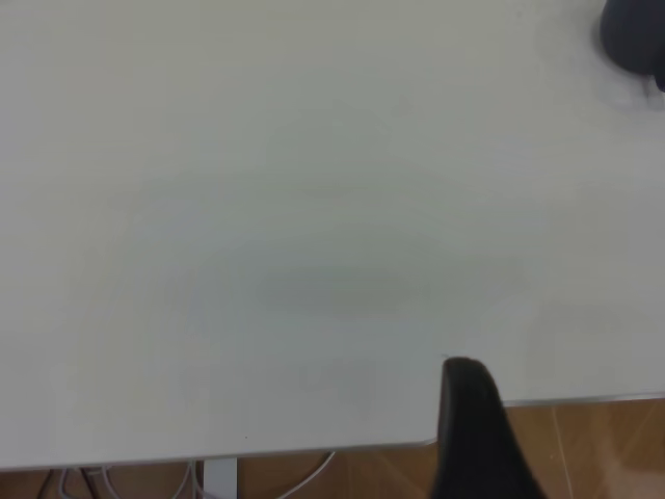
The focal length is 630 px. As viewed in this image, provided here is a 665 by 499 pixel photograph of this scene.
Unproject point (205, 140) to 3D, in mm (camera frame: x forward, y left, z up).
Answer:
(501, 105, 91)

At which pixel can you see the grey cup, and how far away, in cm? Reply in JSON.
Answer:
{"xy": [634, 36], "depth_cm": 50.6}

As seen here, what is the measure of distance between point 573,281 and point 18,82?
46.0cm

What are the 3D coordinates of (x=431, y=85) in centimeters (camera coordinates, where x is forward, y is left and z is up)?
(52.9, -7.6, 14.2)

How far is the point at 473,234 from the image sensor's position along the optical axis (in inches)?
18.63

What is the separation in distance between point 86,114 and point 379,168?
0.236 metres

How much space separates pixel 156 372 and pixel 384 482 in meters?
0.731

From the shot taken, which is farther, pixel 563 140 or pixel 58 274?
pixel 563 140

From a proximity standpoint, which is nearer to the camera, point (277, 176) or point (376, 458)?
point (277, 176)

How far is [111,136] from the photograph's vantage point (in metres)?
0.500

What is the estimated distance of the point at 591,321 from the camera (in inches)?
17.61

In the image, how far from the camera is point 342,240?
0.468 m

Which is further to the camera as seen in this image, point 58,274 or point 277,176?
point 277,176

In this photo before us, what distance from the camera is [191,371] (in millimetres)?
425

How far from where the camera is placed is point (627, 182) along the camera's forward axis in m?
0.495

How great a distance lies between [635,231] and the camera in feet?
1.568

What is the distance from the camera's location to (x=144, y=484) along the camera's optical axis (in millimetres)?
1049

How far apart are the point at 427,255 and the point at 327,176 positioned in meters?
0.099
